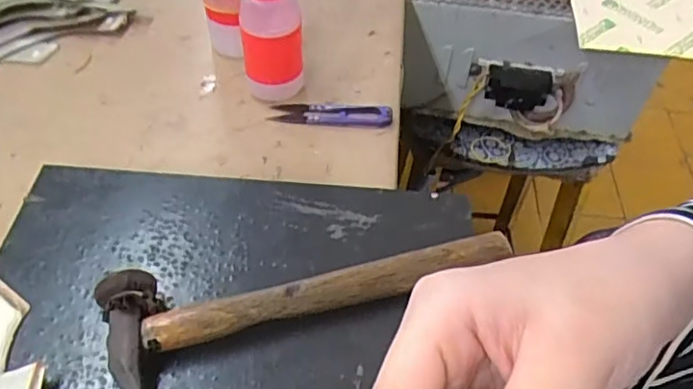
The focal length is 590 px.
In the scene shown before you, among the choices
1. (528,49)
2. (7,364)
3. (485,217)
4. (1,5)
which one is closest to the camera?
(7,364)

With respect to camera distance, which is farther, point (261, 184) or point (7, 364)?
point (261, 184)

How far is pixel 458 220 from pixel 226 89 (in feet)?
0.766

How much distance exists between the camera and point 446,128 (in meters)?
0.736

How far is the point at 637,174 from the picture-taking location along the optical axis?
56.82 inches

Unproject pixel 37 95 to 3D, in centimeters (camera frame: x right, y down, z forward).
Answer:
(-26.0, -8.3, 49.9)

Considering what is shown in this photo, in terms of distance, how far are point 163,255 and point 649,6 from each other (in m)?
0.572

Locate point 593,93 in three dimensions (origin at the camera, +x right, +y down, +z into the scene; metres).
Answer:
(0.289, -0.118, 0.697)

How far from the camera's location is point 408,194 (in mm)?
407

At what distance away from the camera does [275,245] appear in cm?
38.3

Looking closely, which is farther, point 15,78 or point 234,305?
point 15,78

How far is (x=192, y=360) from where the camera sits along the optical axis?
0.333m

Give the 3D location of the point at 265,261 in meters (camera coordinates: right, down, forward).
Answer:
(-0.051, 0.042, 0.376)

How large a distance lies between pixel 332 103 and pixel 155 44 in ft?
0.594

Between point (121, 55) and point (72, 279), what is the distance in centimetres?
25.0

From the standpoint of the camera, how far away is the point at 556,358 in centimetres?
16.7

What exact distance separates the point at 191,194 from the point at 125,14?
0.813ft

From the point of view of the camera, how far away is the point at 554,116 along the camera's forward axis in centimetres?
68.6

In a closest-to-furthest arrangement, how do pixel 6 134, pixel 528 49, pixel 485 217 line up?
pixel 6 134 → pixel 528 49 → pixel 485 217

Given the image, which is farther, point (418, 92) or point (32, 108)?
point (418, 92)

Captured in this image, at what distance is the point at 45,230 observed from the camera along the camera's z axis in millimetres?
381

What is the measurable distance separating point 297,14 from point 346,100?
0.272 feet

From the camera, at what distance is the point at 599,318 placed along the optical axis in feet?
0.568
